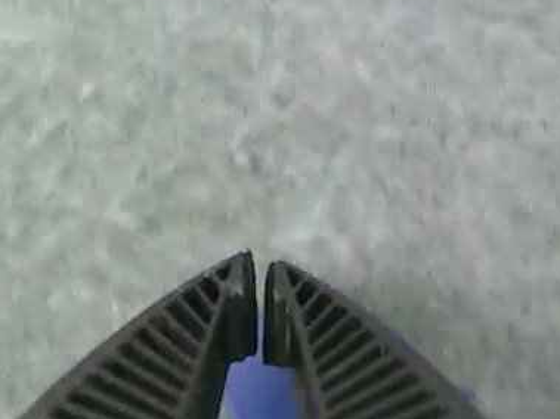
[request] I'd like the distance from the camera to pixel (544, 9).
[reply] 8.7 in.
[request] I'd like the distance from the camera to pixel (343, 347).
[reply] 4.0 in.
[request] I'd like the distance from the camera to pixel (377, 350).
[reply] 4.0 in.
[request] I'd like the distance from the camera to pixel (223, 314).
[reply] 4.4 in.
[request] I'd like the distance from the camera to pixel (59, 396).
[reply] 3.6 in.
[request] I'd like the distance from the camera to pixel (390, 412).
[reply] 3.6 in.
